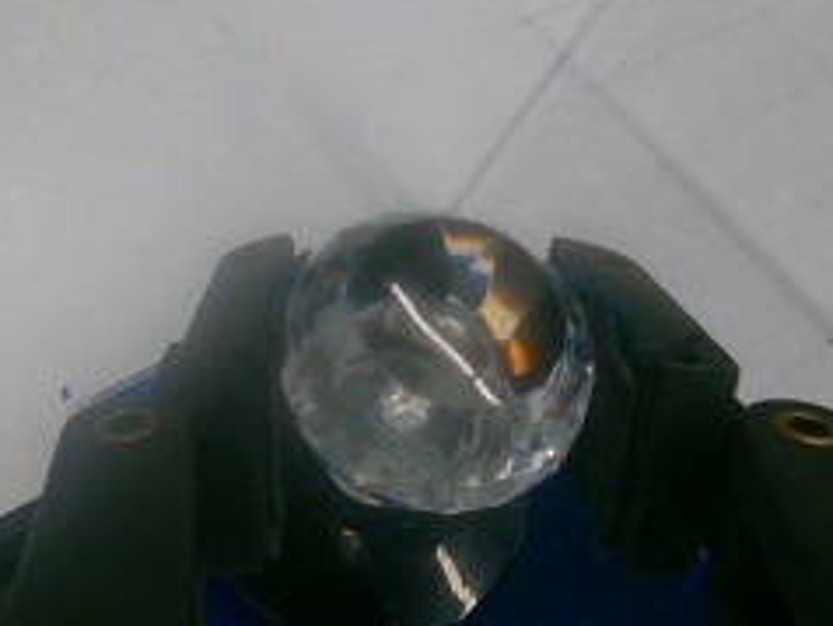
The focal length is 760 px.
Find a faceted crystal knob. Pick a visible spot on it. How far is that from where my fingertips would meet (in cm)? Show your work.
Where the fingertips would meet: pixel (419, 327), depth ≈ 11.2 cm
Faceted crystal knob: pixel (439, 358), depth ≈ 8.7 cm
Ahead = object depth - fingertip depth = 8.7 - 11.2 = -2.5 cm
Right of the fingertips ≈ 0.0 cm
Down from the fingertips ≈ 0.2 cm
Straight-line distance = √(ahead² + right² + down²) = √((-2.5)² + 0.0² + 0.2²) = 2.5 cm
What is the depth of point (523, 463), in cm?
8.6
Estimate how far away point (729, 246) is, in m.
0.193
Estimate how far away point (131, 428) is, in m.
0.072
